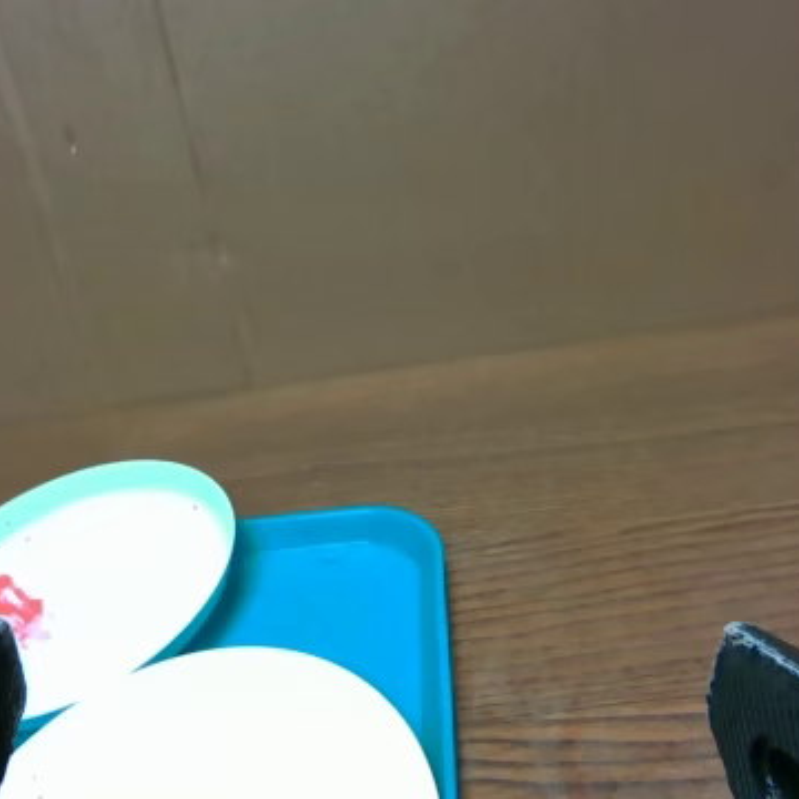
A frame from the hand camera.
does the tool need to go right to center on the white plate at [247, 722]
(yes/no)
no

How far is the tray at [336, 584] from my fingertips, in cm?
29.6

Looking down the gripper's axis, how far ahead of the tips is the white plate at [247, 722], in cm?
15.0

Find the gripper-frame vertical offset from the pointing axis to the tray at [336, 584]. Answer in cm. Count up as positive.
-17.9

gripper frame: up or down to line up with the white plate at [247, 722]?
down

